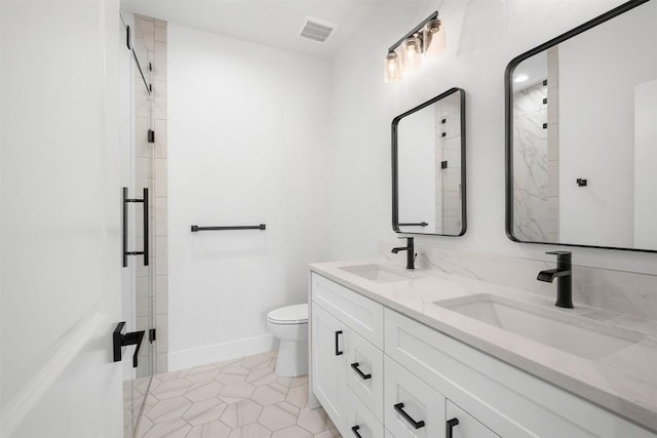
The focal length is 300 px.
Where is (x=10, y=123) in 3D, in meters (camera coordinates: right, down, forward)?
(-0.32, -0.10, 0.31)

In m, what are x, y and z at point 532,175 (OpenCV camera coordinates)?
(0.78, -0.17, 1.17)

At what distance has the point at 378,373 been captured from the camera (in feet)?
3.72

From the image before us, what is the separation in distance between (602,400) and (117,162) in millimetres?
1079

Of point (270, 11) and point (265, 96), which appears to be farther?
point (265, 96)

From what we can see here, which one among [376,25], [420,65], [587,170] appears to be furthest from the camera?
[376,25]

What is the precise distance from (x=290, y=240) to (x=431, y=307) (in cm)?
181

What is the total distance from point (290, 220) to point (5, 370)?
2.38 metres

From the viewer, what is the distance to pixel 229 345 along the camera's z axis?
2.41 metres

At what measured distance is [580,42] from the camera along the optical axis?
1.02 meters

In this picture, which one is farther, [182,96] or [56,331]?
[182,96]

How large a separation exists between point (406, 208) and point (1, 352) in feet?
5.81

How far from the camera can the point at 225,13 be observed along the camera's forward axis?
215 cm

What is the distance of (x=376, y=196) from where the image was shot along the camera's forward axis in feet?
7.07

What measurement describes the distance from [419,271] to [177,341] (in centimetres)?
184

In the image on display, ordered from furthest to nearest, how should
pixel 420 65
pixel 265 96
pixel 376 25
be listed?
pixel 265 96 > pixel 376 25 > pixel 420 65

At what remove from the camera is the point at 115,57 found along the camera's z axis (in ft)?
2.25

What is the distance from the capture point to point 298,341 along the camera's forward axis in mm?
2129

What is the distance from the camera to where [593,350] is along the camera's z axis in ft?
2.70

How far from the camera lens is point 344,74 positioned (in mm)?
2568

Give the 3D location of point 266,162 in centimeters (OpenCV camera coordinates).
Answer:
(-52, -48, 256)

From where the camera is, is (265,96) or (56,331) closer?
(56,331)

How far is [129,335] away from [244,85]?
2273 millimetres
